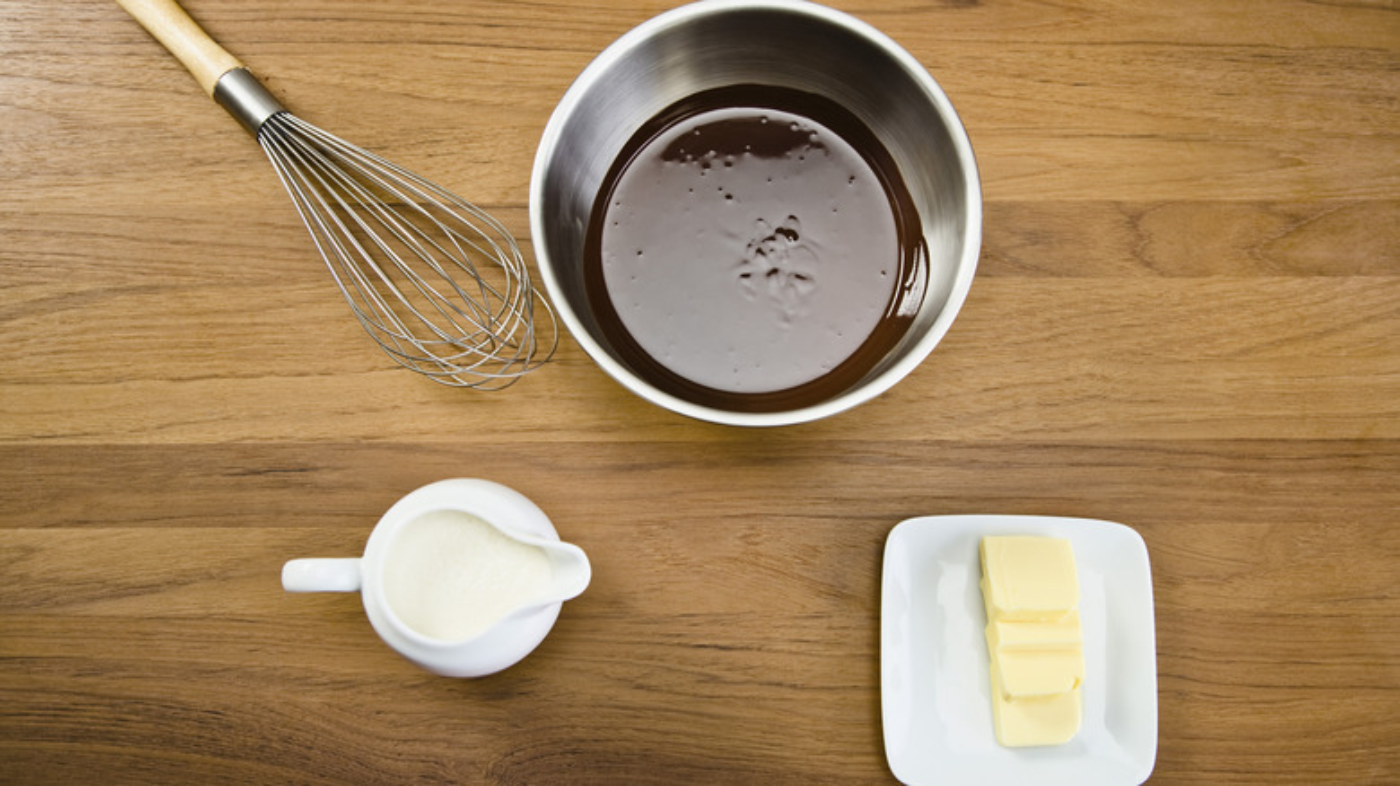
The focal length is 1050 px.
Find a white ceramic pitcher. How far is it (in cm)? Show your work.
Pixel: (505, 627)
Opposite edges: (282, 576), (591, 576)
Size in pixels = 591 - 282 = 309 px
True size ~ 11.9 cm
Distance = focal length * true size / size in pixels = 1050 * 11.9 / 309 = 40.4 cm
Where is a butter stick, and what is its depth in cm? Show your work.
Pixel: (1032, 639)
Opposite edges: (1023, 535), (1041, 743)
Size in pixels = sqrt((1041 - 1023)**2 + (743 - 535)**2) = 209 px
True size ~ 8.7 cm
Distance = focal length * true size / size in pixels = 1050 * 8.7 / 209 = 43.7 cm
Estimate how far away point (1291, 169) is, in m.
0.47
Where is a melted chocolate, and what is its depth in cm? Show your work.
Pixel: (752, 252)
Opposite edges: (584, 259), (925, 248)
Size in pixels = sqrt((925 - 584)**2 + (259 - 248)**2) = 341 px
True size ~ 14.3 cm
Distance = focal length * true size / size in pixels = 1050 * 14.3 / 341 = 44.0 cm
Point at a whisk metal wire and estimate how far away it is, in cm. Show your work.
Pixel: (404, 237)
Opposite edges: (264, 122), (526, 370)
Size in pixels = sqrt((526 - 264)**2 + (370 - 122)**2) = 361 px
True size ~ 16.0 cm
Distance = focal length * true size / size in pixels = 1050 * 16.0 / 361 = 46.5 cm
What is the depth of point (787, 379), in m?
0.43
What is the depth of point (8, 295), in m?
0.47
